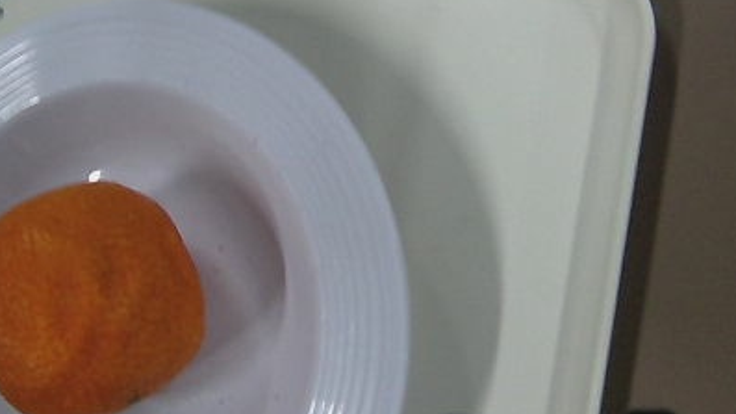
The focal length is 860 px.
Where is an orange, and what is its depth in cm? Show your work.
Location: (80, 290)
Edges: (30, 199), (131, 402)
Size in the image = √((131 − 30)² + (402 − 199)²) = 227 px
Actual size ≈ 6.8 cm
Depth = focal length × actual size / size in the image = 860 × 6.8 / 227 = 25.8 cm
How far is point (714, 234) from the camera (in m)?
0.243
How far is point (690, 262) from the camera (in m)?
0.244
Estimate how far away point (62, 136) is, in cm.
32.4
